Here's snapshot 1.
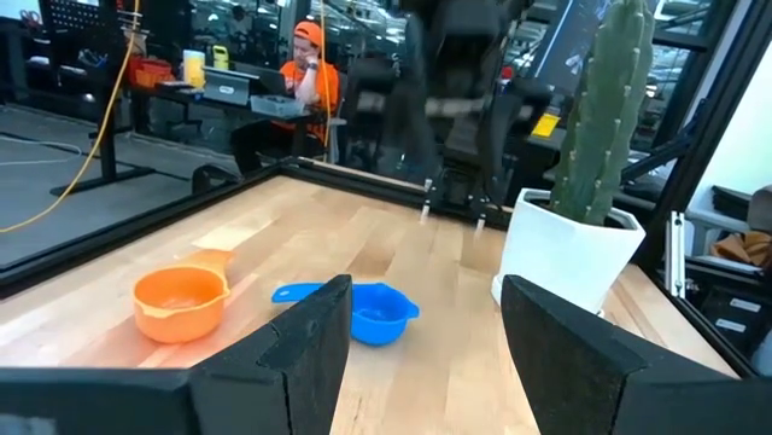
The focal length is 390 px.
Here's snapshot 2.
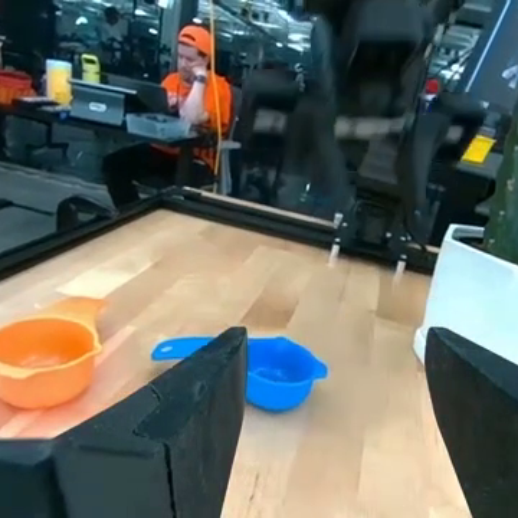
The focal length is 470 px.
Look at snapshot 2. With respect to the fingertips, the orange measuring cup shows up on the left side of the frame.
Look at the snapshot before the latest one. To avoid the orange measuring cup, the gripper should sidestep right.
